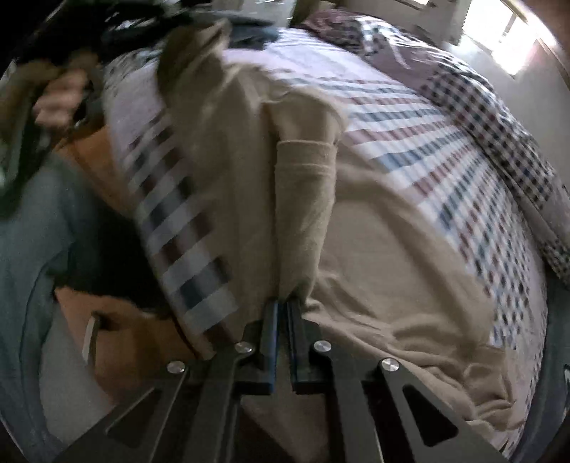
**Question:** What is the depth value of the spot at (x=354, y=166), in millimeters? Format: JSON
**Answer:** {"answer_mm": 190}

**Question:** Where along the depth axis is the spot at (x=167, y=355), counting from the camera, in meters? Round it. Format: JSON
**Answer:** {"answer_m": 0.49}

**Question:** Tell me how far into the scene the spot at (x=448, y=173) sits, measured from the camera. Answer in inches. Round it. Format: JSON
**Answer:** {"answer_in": 12}

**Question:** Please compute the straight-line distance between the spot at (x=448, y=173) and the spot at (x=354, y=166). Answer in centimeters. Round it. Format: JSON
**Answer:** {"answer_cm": 27}

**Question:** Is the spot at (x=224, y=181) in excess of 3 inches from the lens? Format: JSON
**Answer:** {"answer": true}

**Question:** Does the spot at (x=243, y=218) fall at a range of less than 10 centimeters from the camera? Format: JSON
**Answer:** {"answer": false}

